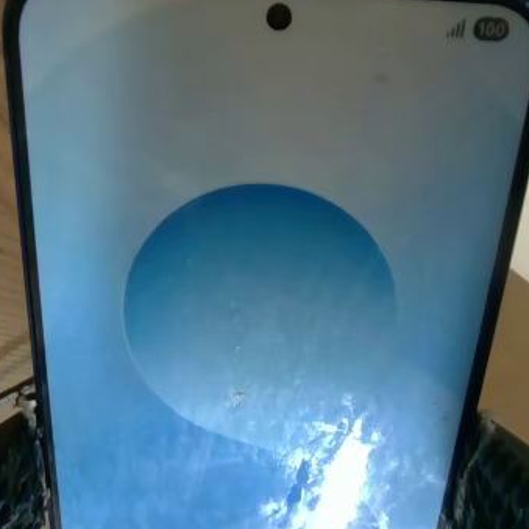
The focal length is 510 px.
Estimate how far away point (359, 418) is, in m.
0.082
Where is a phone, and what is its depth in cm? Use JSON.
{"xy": [275, 133], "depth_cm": 6.9}
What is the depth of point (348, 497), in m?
0.087
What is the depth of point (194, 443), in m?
0.083
